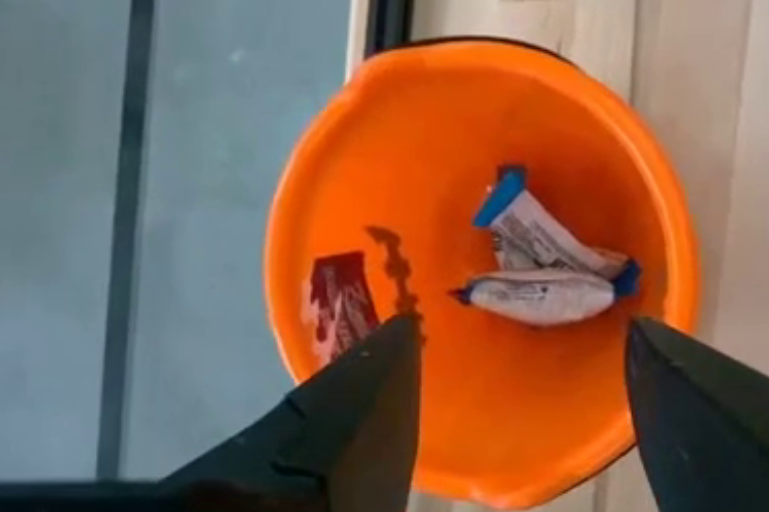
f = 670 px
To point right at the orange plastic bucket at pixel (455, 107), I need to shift 1.5 cm left and 0.7 cm up.
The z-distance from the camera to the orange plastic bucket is 28.1 cm.
